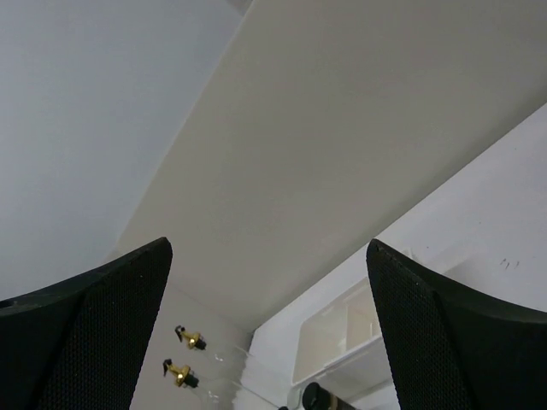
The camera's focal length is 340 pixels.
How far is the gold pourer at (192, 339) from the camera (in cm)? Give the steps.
Actual span ≈ 6.4 cm
Edge pixels: (176, 333), (206, 345)
Span in the image = √((206 - 176)² + (345 - 333)²) = 32 px
Depth = focal length · actual span / span in the image = 340 · 6.4 / 32 = 68.0 cm
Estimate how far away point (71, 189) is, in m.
1.01
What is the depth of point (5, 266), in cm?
117.0
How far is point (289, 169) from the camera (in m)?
0.81
